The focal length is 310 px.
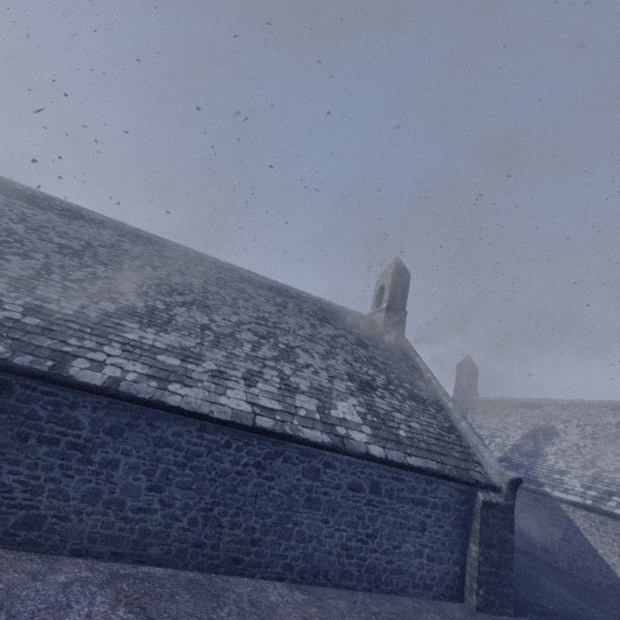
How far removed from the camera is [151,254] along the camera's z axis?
481 inches

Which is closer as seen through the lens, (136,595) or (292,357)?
(136,595)

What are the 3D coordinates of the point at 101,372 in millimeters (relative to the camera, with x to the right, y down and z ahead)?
(-4341, 1299, 6445)

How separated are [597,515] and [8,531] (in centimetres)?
2015

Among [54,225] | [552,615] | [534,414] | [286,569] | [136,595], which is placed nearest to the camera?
[136,595]

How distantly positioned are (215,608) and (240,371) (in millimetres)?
4612

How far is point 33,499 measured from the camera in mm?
5566

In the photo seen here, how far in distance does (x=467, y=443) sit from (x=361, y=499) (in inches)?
181

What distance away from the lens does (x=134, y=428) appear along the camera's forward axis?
634cm

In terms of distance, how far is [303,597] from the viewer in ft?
20.5

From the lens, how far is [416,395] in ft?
37.2

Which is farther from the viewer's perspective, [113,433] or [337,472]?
[337,472]

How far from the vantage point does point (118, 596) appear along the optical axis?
16.1 ft

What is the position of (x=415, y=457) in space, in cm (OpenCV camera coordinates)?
(284, 400, 839)

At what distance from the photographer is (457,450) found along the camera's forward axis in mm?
9539

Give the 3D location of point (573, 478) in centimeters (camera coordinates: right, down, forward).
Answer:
(1315, 837, 1545)

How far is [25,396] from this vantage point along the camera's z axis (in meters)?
5.86

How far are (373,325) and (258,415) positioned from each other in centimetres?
949

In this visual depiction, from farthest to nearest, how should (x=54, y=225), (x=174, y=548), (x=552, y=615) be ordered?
(x=54, y=225) → (x=552, y=615) → (x=174, y=548)

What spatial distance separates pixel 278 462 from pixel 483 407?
25204 mm

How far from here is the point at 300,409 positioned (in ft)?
26.6

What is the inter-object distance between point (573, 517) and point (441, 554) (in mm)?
11157

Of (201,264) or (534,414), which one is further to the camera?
(534,414)
